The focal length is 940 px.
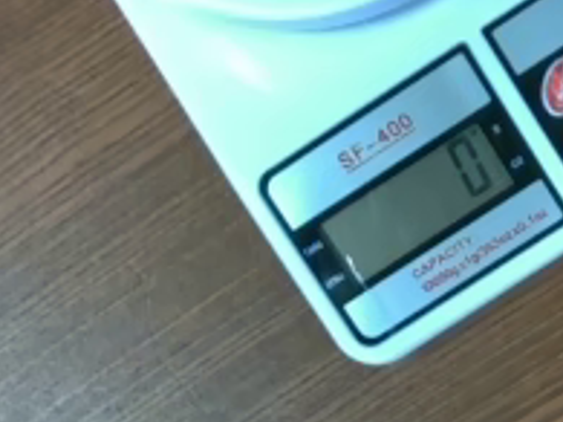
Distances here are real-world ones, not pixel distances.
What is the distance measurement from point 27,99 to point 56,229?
40 mm

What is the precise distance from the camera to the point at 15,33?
31.2cm

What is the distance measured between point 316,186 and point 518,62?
0.064m

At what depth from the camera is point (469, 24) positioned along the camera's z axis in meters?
0.253

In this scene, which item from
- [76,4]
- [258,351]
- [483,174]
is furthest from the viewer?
[76,4]

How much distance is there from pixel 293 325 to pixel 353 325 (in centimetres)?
2.8

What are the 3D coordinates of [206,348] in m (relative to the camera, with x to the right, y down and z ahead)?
(-0.022, 0.042, 0.288)

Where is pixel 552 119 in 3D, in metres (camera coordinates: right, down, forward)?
(0.073, -0.025, 0.249)

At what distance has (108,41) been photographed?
304mm

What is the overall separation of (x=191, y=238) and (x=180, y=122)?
0.035m

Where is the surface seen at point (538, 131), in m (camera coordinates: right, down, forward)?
(0.069, -0.022, 0.249)

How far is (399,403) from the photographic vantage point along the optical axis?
0.271 metres

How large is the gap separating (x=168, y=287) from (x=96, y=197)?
35mm

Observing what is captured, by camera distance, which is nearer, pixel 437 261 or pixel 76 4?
pixel 437 261

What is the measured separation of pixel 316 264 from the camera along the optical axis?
0.856ft

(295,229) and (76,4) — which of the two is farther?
(76,4)

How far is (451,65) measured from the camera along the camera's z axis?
253 millimetres

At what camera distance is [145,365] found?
292 mm

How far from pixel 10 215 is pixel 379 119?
0.122 metres

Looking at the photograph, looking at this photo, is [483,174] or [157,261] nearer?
[483,174]

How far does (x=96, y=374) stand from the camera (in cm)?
29.6

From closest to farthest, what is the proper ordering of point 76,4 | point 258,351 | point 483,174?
point 483,174, point 258,351, point 76,4

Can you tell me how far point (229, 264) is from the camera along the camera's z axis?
11.34 inches
